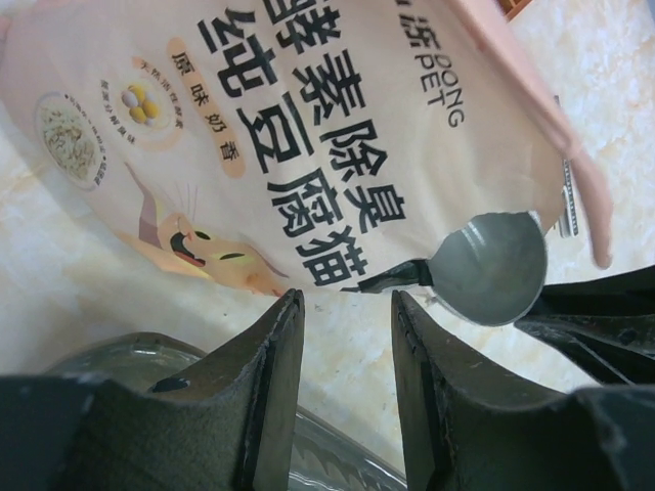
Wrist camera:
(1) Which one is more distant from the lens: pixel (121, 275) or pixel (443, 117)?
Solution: I'd go with pixel (121, 275).
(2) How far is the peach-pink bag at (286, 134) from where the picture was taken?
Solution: Looks like 16.4 centimetres.
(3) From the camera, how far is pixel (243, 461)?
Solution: Estimated at 6.5 centimetres.
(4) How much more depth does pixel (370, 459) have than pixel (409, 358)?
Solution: Something like 20.1 centimetres.
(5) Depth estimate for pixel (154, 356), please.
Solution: Around 23.7 centimetres.
